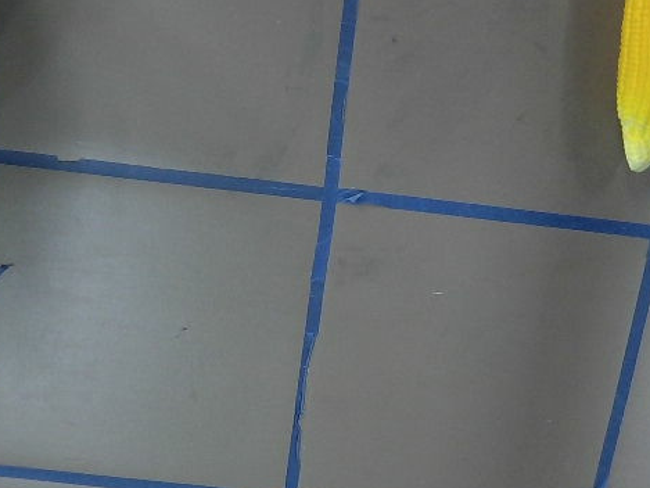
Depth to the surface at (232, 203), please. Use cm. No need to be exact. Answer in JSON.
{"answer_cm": 45}
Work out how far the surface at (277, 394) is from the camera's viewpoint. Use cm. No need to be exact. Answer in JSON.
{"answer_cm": 48}
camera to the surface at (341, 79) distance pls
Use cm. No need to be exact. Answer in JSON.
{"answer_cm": 44}
